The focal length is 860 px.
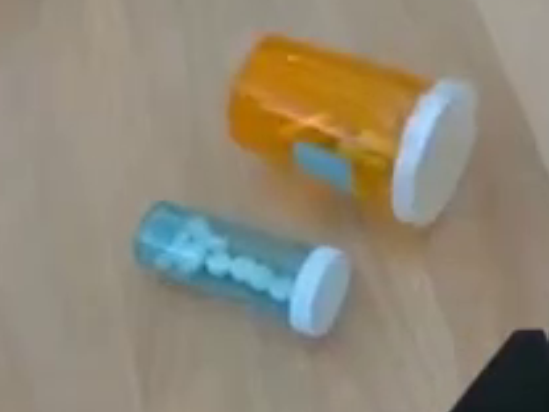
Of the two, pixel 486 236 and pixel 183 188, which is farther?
pixel 183 188

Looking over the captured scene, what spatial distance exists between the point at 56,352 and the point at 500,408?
0.223 meters

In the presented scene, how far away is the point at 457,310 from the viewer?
0.839 ft

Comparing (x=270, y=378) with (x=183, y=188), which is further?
(x=183, y=188)

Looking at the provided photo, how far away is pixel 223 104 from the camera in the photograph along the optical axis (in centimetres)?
30.9

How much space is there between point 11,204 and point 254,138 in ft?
0.300

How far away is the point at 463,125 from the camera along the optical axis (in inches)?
10.12

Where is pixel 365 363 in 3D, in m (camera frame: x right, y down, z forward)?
(0.028, 0.047, 0.256)

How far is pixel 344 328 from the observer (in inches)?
10.32

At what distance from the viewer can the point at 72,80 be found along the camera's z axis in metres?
0.329

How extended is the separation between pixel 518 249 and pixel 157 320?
11.5 cm

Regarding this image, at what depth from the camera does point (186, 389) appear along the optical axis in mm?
266

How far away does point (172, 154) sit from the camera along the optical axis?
305mm

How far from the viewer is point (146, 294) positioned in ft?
0.931

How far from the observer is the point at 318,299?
0.808ft

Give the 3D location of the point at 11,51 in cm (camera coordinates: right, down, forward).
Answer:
(-9.3, -5.7, 34.1)

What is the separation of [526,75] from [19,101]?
0.590 feet

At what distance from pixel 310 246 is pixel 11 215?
0.110 metres

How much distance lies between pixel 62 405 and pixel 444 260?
0.123 metres

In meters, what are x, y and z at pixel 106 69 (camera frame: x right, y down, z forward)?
(-0.058, -0.049, 0.328)
